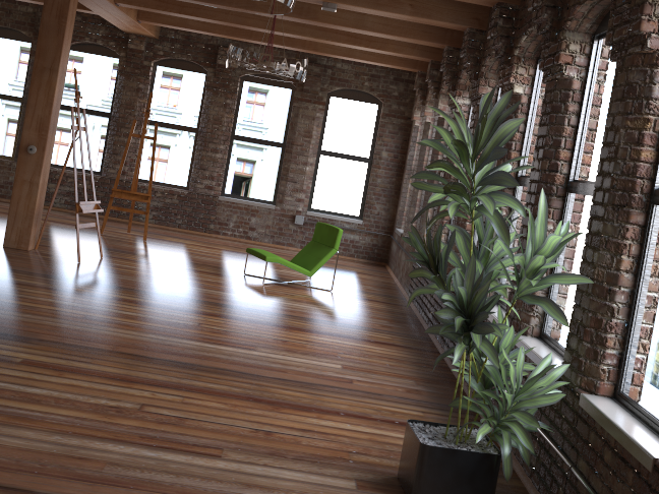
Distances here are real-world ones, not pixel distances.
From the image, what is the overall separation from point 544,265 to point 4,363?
347 cm

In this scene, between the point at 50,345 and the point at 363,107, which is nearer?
the point at 50,345

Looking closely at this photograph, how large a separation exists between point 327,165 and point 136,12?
415 centimetres

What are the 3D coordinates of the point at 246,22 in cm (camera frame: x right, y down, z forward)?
(-108, -290, 1153)

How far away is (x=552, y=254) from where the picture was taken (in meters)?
4.25

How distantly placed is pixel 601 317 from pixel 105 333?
3.98 metres

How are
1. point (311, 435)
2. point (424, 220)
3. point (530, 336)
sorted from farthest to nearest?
point (424, 220), point (530, 336), point (311, 435)

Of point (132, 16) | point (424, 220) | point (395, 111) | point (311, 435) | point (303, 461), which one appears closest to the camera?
point (303, 461)

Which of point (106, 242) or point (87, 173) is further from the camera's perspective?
point (87, 173)

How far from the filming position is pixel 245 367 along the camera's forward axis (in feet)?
22.0

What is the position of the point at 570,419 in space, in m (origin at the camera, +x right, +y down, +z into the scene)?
(1.21, 0.86, 4.56)

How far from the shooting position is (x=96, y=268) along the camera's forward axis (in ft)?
32.5

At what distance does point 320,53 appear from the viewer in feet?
43.0

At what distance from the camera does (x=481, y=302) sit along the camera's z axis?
434 centimetres

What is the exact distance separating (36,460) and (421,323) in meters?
6.14

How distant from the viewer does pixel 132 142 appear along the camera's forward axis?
591 inches

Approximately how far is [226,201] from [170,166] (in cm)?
113

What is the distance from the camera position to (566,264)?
559 centimetres

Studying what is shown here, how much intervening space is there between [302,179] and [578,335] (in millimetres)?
10747

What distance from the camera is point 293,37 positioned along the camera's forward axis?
11.8 metres

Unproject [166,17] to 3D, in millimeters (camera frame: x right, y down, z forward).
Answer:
(-2370, -3326, 12941)

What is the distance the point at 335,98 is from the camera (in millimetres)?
15157

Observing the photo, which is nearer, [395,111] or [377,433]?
[377,433]
